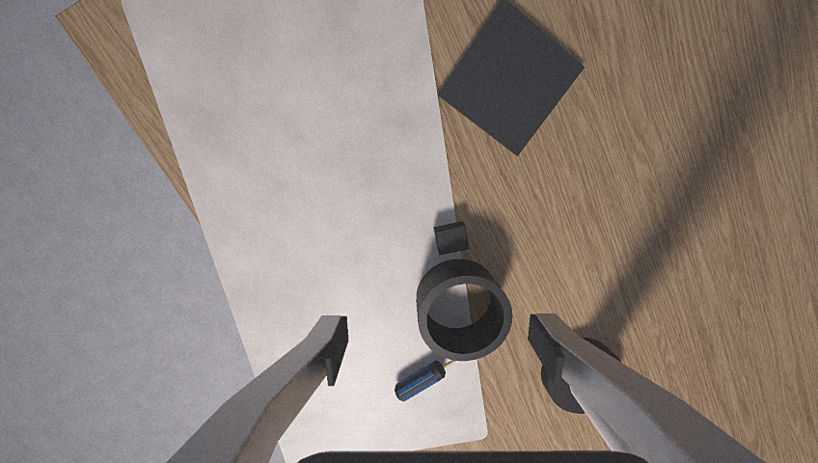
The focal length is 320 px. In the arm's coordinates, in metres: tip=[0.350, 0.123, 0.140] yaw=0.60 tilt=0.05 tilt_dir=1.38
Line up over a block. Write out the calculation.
Block: at (451, 237)
Where the gripper would land: (417, 225)
Error right in the picture ≈ 0.034 m
Error up in the picture ≈ -0.009 m
Picture right, in the arm's axes = (cos(yaw), sin(yaw)) = (cos(0.60), sin(0.60)) = (0.825, 0.565)
Picture up, in the arm's axes = (-sin(yaw), cos(yaw)) = (-0.565, 0.825)
Move = error right * picture right + error up * picture up = 0.034 * (0.825, 0.565) + (-0.009) * (-0.565, 0.825) = (0.033, 0.012) m
Goal = tip + move = (0.350, 0.123) + (0.033, 0.012) = (0.383, 0.135) m
Length of the move = sqrt(0.033^2 + 0.012^2) = 0.035 m
Lined up before moving (within 0.02 m)? 0.035 >= 0.02, so no
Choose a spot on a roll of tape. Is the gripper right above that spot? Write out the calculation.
Roll of tape: at (471, 335)
Where the gripper would land: (417, 225)
Error right in the picture ≈ 0.057 m
Error up in the picture ≈ -0.120 m
Picture right, in the arm's axes = (cos(yaw), sin(yaw)) = (cos(0.60), sin(0.60)) = (0.825, 0.565)
Picture up, in the arm's axes = (-sin(yaw), cos(yaw)) = (-0.565, 0.825)
Move = error right * picture right + error up * picture up = 0.057 * (0.825, 0.565) + (-0.120) * (-0.565, 0.825) = (0.115, -0.067) m
Goal = tip + move = (0.350, 0.123) + (0.115, -0.067) = (0.465, 0.056) m
Length of the move = sqrt(0.115^2 + (-0.067)^2) = 0.133 m
Lined up (within 0.02 m)? 0.133 >= 0.02, so no
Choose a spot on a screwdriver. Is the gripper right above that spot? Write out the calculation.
Screwdriver: at (421, 380)
Where the gripper would land: (417, 225)
Error right in the picture ≈ 0.002 m
Error up in the picture ≈ -0.176 m
Picture right, in the arm's axes = (cos(yaw), sin(yaw)) = (cos(0.60), sin(0.60)) = (0.825, 0.565)
Picture up, in the arm's axes = (-sin(yaw), cos(yaw)) = (-0.565, 0.825)
Move = error right * picture right + error up * picture up = 0.002 * (0.825, 0.565) + (-0.176) * (-0.565, 0.825) = (0.101, -0.144) m
Goal = tip + move = (0.350, 0.123) + (0.101, -0.144) = (0.451, -0.021) m
Length of the move = sqrt(0.101^2 + (-0.144)^2) = 0.176 m
Lined up (within 0.02 m)? 0.176 >= 0.02, so no
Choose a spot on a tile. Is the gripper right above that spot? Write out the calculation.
Tile: at (510, 78)
Where the gripper would land: (417, 225)
Error right in the picture ≈ 0.089 m
Error up in the picture ≈ 0.140 m
Picture right, in the arm's axes = (cos(yaw), sin(yaw)) = (cos(0.60), sin(0.60)) = (0.825, 0.565)
Picture up, in the arm's axes = (-sin(yaw), cos(yaw)) = (-0.565, 0.825)
Move = error right * picture right + error up * picture up = 0.089 * (0.825, 0.565) + 0.140 * (-0.565, 0.825) = (-0.006, 0.166) m
Goal = tip + move = (0.350, 0.123) + (-0.006, 0.166) = (0.344, 0.289) m
Length of the move = sqrt((-0.006)^2 + 0.166^2) = 0.166 m
Lined up (within 0.02 m)? 0.166 >= 0.02, so no
